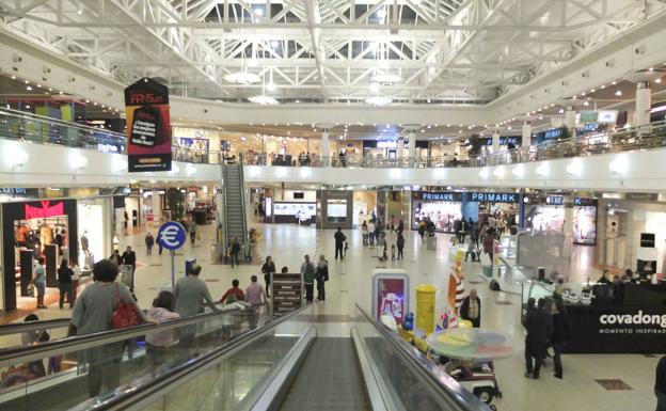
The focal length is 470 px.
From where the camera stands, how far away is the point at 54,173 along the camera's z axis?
12.2 m

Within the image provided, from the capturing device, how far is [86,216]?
1719 centimetres

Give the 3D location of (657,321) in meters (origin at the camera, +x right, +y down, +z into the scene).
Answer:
(6.88, 2.46, 9.94)

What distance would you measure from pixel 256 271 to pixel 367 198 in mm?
21850

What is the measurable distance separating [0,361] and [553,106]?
2438 centimetres

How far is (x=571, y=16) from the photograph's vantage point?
16.8m

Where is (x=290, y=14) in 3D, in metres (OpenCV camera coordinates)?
(-2.34, -10.58, 25.98)

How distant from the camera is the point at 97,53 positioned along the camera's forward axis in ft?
66.3

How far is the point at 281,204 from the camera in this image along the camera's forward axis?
1513 inches

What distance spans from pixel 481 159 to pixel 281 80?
51.4ft

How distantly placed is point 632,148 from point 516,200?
15.2 meters

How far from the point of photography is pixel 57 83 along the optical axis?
1950cm

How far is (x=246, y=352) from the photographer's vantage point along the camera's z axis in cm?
482

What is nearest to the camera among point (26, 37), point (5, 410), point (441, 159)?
point (5, 410)

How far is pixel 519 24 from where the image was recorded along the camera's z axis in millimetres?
14672

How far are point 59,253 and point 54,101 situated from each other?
10.8 m

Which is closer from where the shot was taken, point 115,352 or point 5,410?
point 5,410

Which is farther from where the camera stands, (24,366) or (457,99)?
(457,99)

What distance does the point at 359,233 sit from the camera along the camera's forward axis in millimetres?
32438

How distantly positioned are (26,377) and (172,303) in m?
3.48

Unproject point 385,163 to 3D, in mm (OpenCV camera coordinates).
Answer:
(3317, -2613, 29453)

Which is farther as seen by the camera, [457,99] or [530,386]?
[457,99]

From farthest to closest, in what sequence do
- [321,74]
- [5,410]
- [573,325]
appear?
1. [321,74]
2. [573,325]
3. [5,410]
